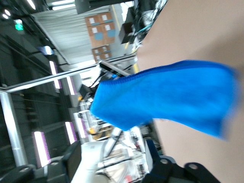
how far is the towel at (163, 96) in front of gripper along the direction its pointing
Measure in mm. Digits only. 65
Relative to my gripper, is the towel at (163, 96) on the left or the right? right
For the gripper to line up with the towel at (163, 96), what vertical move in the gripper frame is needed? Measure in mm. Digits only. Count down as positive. -47
